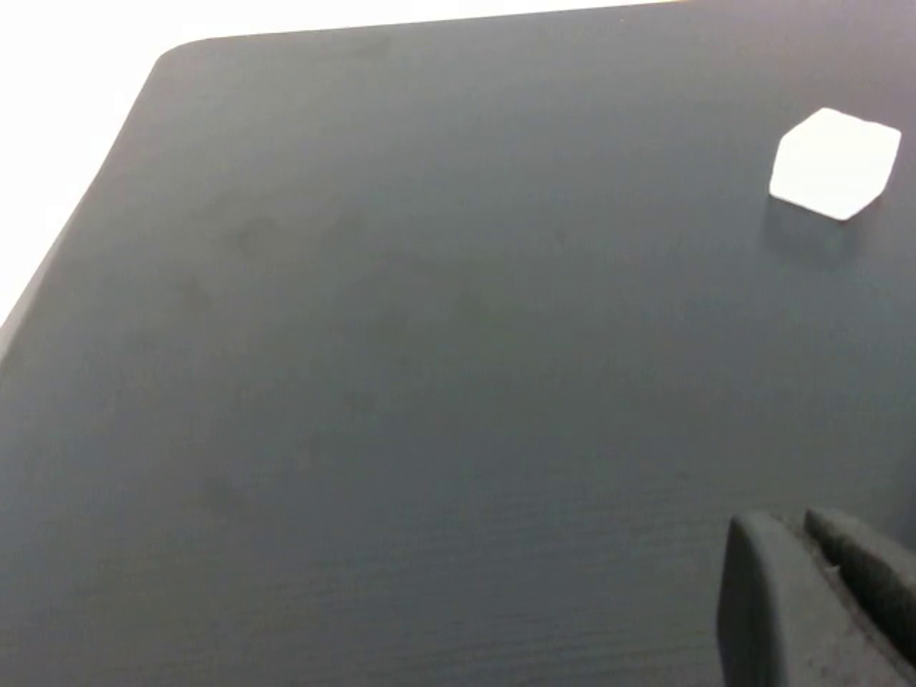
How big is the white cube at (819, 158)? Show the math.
True size ~ 4.4 cm
Edges: (779, 145), (886, 181)
Apparent size = sqrt((886 - 779)**2 + (181 - 145)**2) = 113 px
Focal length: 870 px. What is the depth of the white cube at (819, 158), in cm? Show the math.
Distance from the camera = focal length * true size / apparent size = 870 * 4.4 / 113 = 33.9 cm
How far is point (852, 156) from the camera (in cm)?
34.5
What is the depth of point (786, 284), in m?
0.324
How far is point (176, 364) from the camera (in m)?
0.310
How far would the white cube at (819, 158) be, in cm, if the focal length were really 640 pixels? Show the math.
Distance from the camera = focal length * true size / apparent size = 640 * 4.4 / 113 = 24.9 cm
